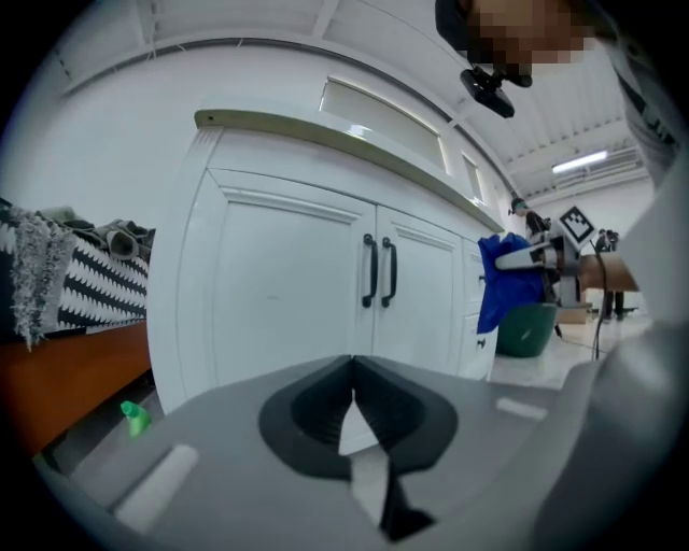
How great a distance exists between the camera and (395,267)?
27.0 cm

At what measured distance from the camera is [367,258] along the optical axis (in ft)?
0.88

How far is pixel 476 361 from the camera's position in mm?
418

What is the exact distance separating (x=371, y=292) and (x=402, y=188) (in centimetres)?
23.7

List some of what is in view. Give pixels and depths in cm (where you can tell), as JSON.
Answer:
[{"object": "patterned throw", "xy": [65, 312]}, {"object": "cabinet doors", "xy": [312, 291], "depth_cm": 22.9}]

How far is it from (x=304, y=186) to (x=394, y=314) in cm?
26.6

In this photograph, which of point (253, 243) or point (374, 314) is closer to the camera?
point (253, 243)

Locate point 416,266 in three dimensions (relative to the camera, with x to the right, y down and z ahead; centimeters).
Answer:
(14.1, -1.7, 31.7)

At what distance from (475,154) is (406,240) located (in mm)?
3000

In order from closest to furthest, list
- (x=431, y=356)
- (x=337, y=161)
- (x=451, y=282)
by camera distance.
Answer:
1. (x=337, y=161)
2. (x=431, y=356)
3. (x=451, y=282)

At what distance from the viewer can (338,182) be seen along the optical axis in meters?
0.26

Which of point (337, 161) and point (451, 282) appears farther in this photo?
point (451, 282)

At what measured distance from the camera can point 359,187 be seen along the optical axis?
0.27m

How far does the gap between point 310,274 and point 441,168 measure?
2115 millimetres

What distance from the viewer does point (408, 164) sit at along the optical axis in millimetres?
287

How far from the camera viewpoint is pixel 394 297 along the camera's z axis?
286mm

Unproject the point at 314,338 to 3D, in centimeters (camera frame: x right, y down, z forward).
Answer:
(-4.7, 9.3, 22.4)

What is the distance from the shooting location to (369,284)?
265 millimetres
